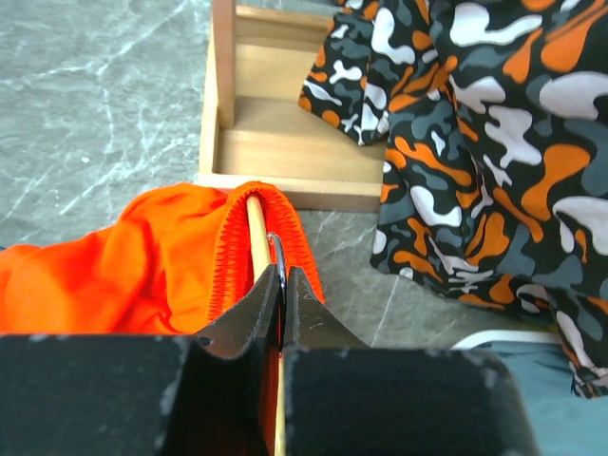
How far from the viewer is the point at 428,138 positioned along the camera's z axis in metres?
0.364

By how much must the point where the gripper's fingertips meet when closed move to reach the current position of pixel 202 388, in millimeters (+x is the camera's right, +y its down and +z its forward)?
(-6, 1, -107)

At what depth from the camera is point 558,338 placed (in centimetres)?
35.6

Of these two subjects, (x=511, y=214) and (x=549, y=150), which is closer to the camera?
(x=549, y=150)

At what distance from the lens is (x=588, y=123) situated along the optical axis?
0.650 feet

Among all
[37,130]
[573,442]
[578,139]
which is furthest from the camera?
[37,130]

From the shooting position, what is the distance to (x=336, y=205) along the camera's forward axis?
0.433 meters

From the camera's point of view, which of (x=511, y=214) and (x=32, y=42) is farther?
(x=32, y=42)

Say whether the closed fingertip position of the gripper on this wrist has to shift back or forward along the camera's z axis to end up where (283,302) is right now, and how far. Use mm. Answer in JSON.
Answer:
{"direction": "back", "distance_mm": 37}

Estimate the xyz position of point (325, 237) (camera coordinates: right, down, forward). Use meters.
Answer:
(0.027, 0.009, 0.439)

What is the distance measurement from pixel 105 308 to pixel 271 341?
0.286 m

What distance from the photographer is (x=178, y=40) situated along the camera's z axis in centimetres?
47.7

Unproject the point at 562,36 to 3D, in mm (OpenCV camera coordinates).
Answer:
(135, -101, 191)

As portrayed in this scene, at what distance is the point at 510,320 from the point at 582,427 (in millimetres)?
122

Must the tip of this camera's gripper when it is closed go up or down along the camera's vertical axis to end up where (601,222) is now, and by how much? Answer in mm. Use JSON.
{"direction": "up", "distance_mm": 22}

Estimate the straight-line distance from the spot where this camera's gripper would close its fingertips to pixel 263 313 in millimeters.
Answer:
55

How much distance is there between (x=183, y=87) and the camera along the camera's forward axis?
1.511 ft

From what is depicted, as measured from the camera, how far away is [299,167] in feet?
1.478

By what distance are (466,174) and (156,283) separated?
32.4cm

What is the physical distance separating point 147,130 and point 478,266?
385mm

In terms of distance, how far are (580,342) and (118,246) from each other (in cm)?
39.6

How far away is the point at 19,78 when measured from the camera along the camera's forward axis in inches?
16.87

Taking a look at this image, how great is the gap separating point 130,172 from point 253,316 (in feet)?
1.268

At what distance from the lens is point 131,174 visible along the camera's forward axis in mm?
421

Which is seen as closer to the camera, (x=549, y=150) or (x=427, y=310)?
(x=549, y=150)

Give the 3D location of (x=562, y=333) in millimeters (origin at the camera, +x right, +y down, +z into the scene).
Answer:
(207, 82, 292)

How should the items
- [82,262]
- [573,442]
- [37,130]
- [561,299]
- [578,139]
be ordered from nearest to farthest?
[578,139] → [561,299] → [82,262] → [573,442] → [37,130]
